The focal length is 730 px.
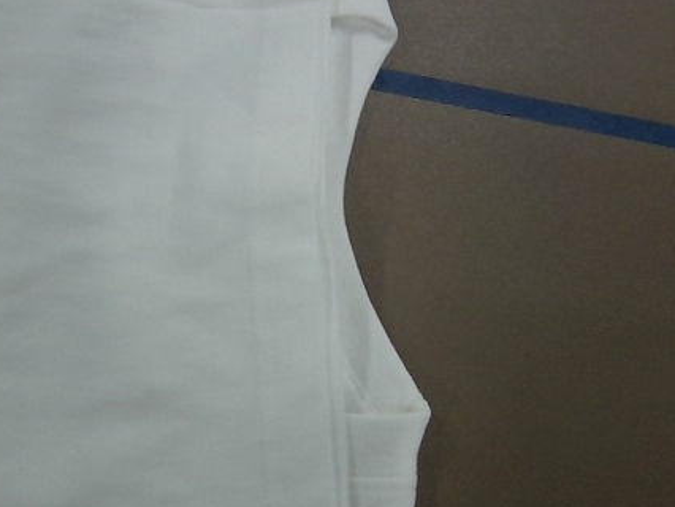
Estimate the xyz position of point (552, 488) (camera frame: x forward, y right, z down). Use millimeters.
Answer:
(253, 75, 82)

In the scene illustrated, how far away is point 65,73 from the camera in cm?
25.5

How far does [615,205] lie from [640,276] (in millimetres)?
30

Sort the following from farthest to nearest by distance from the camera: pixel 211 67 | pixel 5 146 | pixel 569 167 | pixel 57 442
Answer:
pixel 569 167 → pixel 211 67 → pixel 5 146 → pixel 57 442

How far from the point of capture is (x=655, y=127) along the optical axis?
30.3 cm

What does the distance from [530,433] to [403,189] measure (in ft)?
0.32

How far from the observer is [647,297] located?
281 mm

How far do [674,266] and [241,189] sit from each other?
17.0 centimetres

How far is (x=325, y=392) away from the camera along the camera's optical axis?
0.793 ft

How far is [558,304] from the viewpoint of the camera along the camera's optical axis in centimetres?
27.3

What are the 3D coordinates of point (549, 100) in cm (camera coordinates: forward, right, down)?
(29.6, 8.5, -6.1)

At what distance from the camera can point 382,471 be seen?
0.24 meters

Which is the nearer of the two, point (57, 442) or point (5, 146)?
point (57, 442)

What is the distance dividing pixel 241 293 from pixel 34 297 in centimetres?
6.6

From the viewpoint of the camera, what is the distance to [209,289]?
244mm

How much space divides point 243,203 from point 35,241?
6.8cm

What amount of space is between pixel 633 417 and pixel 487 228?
8.7 centimetres

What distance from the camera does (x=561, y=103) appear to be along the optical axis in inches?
11.69

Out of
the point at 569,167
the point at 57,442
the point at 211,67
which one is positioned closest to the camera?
the point at 57,442

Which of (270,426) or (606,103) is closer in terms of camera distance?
(270,426)

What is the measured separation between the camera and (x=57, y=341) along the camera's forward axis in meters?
0.23

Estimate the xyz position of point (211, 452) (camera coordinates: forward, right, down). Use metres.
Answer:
(0.231, -0.040, 0.063)

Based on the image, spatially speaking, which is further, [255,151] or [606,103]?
[606,103]
